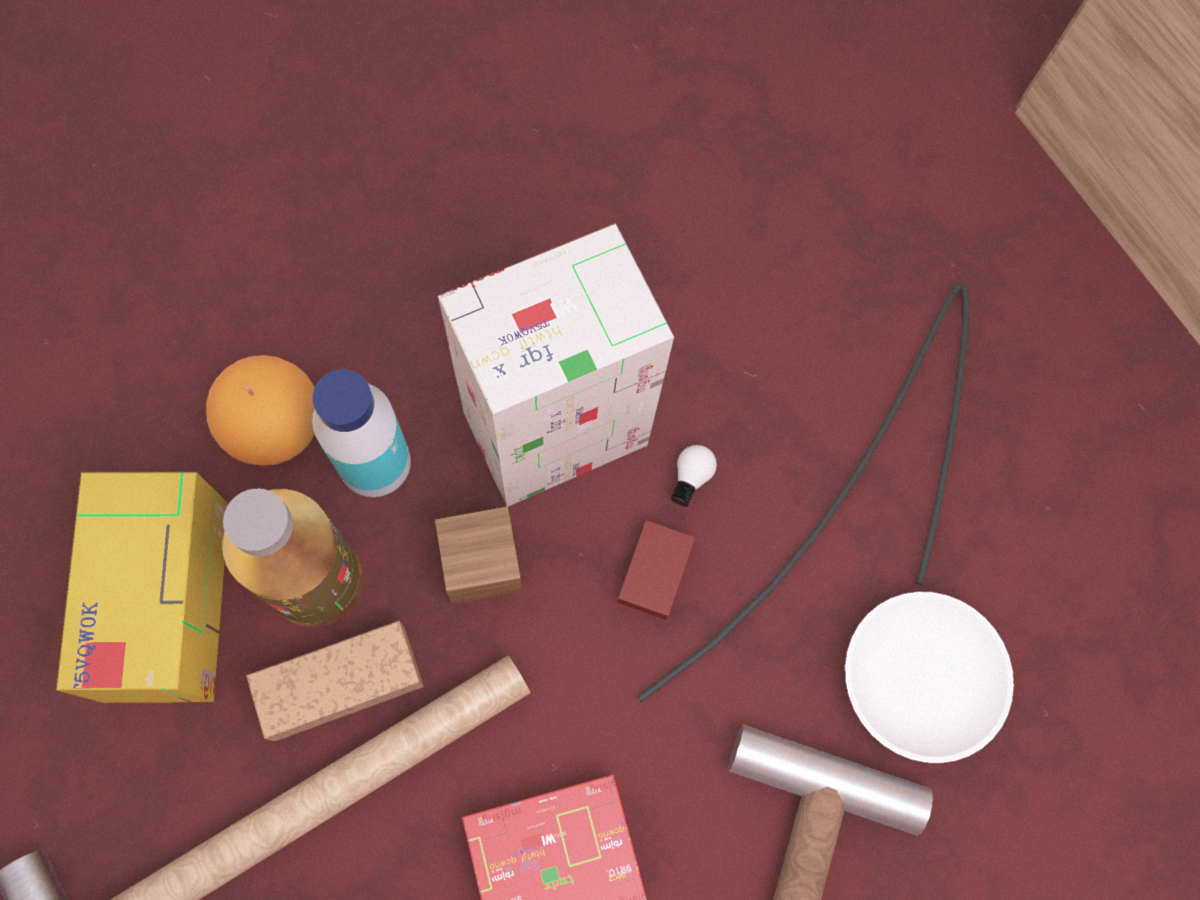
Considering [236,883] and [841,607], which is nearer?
[236,883]

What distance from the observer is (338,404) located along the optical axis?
63.4 cm

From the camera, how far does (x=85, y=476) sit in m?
0.669

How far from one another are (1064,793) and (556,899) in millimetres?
298

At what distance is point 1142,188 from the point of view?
2.508ft

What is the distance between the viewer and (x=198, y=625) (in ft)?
2.218

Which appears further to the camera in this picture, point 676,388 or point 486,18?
point 486,18

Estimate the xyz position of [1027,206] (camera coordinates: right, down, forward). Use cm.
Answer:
(28.3, -16.1, 81.7)

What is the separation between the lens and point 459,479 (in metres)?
0.750

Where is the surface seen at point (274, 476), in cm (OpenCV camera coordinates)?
(-19.7, 1.6, 74.6)

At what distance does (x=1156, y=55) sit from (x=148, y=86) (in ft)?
2.058

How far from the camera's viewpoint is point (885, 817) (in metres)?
0.681

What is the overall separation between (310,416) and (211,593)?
0.377ft

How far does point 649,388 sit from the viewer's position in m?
0.650

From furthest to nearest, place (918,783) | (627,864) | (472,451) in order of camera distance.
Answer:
(472,451)
(918,783)
(627,864)

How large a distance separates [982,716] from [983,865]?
8.3 centimetres

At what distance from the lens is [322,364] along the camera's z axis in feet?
2.520

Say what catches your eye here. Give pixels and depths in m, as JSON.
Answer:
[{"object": "bulb", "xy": [693, 472], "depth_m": 0.735}]
